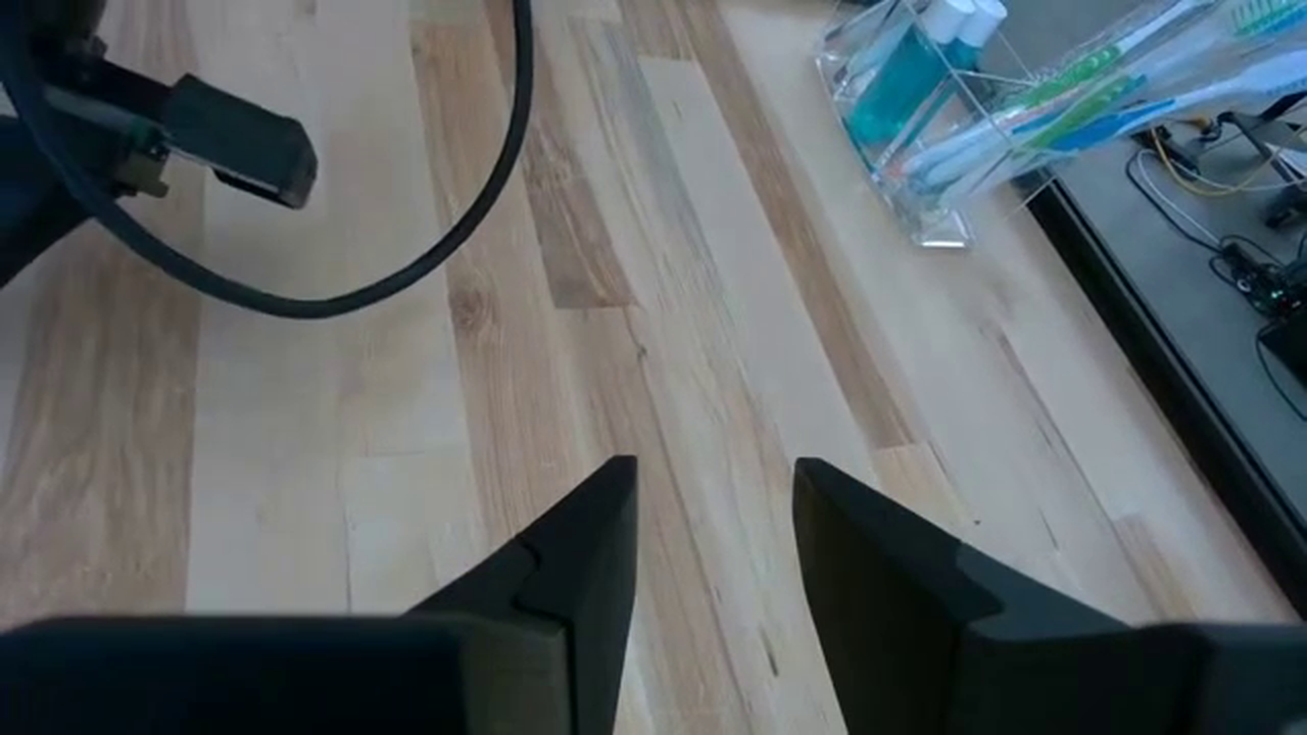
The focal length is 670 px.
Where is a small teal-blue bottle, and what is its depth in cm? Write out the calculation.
Position in the image: (913, 70)
Edges: (890, 54), (936, 89)
Size in pixels = √((936 − 890)² + (89 − 54)²) = 58 px
Actual size ≈ 3.6 cm
Depth = focal length × actual size / size in pixels = 670 × 3.6 / 58 = 41.6 cm
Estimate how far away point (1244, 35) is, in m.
0.302
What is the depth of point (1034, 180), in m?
0.461
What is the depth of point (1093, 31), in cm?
36.9
